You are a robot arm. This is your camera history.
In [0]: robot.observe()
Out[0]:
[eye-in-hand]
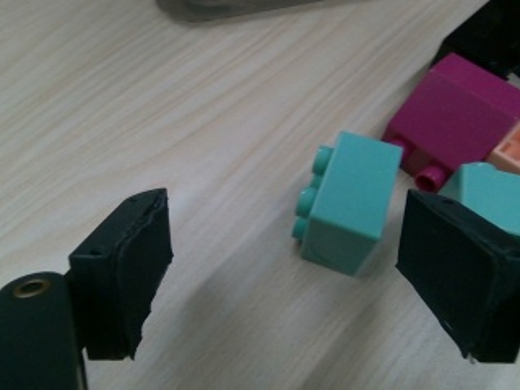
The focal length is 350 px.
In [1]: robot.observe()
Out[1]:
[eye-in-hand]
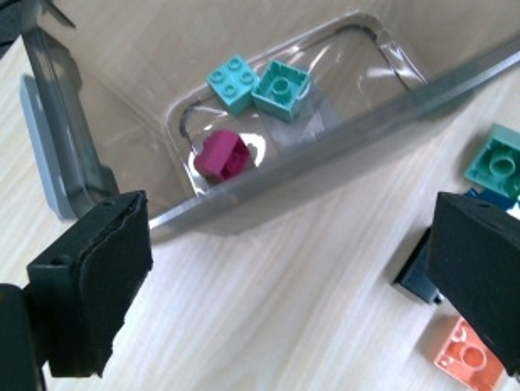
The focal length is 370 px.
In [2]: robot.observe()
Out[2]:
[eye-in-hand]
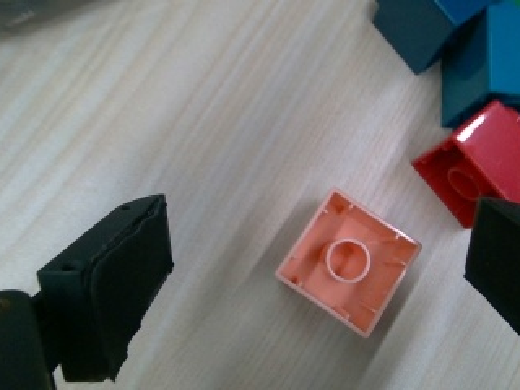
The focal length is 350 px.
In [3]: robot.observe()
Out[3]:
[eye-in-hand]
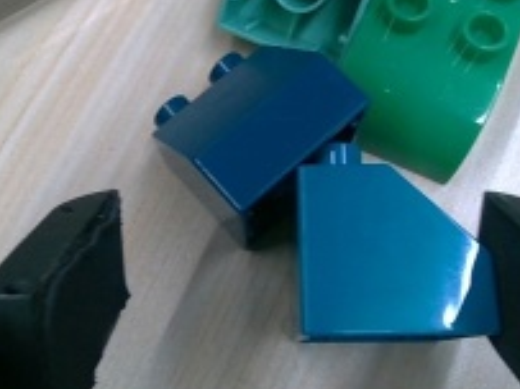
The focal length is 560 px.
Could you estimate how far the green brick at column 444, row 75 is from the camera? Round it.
Approximately 12 cm
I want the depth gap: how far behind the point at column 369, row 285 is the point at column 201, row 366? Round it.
Approximately 3 cm
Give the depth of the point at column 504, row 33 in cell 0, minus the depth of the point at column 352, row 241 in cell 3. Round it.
4 cm
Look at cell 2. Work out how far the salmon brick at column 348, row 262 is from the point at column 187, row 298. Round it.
Approximately 6 cm
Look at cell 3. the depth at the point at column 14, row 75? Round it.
Approximately 14 cm
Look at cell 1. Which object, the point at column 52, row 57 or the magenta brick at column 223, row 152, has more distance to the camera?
The magenta brick at column 223, row 152
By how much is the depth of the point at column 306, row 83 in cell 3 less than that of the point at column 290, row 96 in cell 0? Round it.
6 cm
